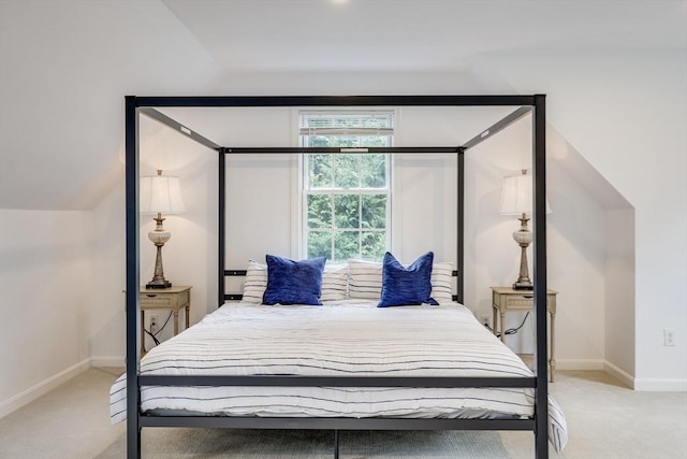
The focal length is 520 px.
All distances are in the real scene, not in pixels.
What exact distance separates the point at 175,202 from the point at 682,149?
3.96 meters

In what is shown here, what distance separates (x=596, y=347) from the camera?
14.7ft

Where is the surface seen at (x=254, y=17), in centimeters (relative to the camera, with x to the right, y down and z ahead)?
(-56, -133, 327)

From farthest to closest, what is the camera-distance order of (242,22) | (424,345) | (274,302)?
1. (274,302)
2. (242,22)
3. (424,345)

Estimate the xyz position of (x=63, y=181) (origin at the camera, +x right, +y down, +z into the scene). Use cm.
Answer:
(-199, -34, 369)

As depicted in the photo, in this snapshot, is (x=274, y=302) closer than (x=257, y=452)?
No

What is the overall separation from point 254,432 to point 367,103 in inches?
78.8

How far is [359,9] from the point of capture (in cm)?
314

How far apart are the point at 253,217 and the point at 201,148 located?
763 mm

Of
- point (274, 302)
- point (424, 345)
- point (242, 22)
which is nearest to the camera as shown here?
point (424, 345)

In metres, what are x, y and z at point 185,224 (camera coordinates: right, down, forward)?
(-1.39, -0.05, 4.57)

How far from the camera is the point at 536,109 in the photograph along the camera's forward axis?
2.45m

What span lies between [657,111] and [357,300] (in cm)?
270

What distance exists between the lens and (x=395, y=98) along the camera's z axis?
2504 millimetres

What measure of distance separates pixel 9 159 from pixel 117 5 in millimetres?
1124

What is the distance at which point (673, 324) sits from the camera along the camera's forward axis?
392 cm

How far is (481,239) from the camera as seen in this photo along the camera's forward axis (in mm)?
4543

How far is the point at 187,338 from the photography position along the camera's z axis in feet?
9.36

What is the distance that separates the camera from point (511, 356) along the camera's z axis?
2.62 metres

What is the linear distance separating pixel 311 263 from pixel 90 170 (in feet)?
5.89

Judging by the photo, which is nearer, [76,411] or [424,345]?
[424,345]

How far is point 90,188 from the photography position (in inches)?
161

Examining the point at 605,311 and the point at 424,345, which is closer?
the point at 424,345
